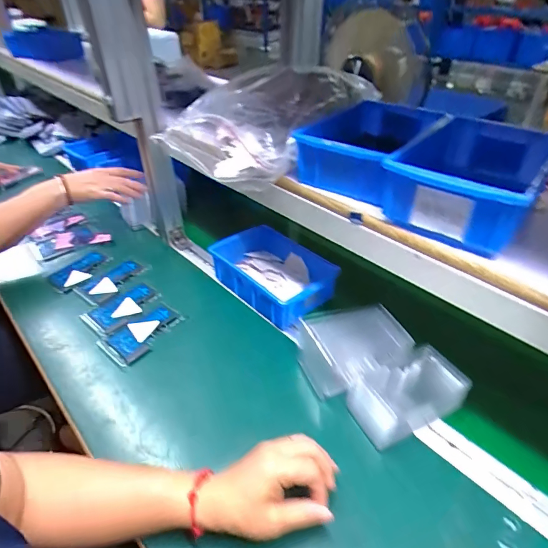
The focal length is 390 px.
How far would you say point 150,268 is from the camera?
2.405 feet

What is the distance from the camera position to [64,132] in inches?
49.97

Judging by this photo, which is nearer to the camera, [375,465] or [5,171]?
[375,465]

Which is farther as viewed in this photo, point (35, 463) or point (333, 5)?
point (333, 5)

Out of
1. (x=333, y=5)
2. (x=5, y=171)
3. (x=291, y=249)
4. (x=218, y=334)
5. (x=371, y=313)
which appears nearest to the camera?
(x=371, y=313)

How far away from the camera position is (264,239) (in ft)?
2.306

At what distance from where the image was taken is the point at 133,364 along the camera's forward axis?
55.9 centimetres

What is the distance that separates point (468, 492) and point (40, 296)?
718 mm

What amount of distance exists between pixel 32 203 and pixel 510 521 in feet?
2.756

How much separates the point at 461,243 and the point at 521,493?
283mm

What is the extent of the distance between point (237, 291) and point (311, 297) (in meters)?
0.129

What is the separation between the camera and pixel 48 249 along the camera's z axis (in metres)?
0.793

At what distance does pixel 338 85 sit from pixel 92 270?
0.543 meters

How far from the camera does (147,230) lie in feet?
2.727

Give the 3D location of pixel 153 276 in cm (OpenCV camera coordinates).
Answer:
(-22.4, 0.4, 71.5)

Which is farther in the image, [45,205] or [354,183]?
[45,205]

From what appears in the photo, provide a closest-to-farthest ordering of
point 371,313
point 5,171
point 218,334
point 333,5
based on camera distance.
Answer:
1. point 371,313
2. point 218,334
3. point 5,171
4. point 333,5

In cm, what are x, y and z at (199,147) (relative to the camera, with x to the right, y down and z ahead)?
(-11.8, -19.9, 60.8)

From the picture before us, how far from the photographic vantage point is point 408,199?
378 mm

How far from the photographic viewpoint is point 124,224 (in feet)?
2.774

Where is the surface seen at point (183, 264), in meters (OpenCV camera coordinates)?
(-0.175, -0.017, 0.745)

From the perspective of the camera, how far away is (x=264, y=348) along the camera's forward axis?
59.5cm

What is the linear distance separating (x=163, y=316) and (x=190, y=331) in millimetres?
51
